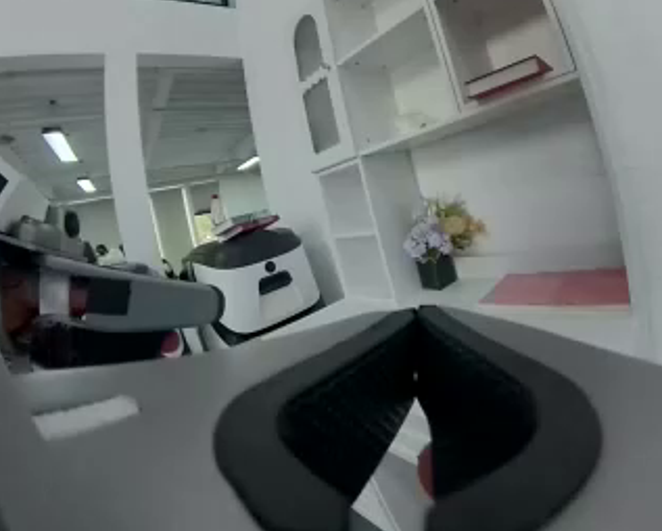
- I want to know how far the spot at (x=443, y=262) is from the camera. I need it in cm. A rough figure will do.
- The camera sees the spot at (x=443, y=262) at a depth of 112 cm.
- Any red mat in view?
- yes
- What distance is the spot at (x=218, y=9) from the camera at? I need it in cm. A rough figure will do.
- The image puts the spot at (x=218, y=9) at a depth of 215 cm.
